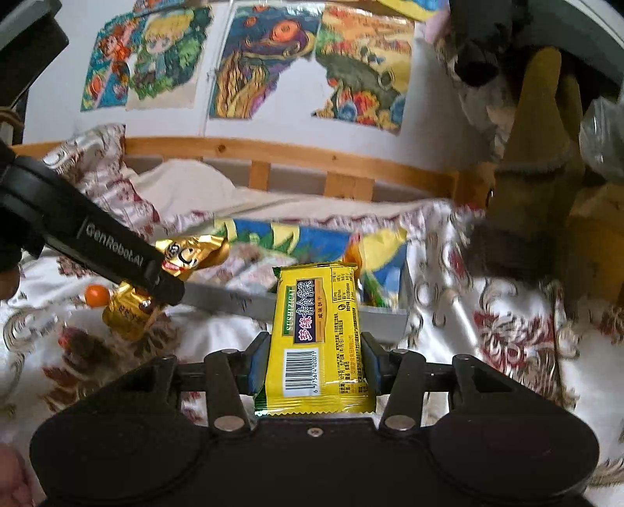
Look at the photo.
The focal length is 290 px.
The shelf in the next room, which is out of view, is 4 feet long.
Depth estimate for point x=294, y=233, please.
20.3 in

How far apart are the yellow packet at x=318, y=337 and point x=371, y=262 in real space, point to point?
12.9 in

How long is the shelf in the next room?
The shelf in the next room is 4 feet long.

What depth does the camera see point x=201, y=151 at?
26.4 in

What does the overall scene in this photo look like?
A black gripper is in front of a bed covered with white, patterned fabric, and a yellow packet with a barcode is between its jaws. Behind it is an open box with colourful packets, and a gold wrapper and a small orange ball lie to the left. Colourful pictures hang on the white wall above a wooden rail.

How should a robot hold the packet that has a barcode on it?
It should grip it gently by its sides so that the wrapper and its contents aren't crushed.

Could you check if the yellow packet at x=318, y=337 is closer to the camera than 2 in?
no

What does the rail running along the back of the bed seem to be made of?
It seems to be made of wood.

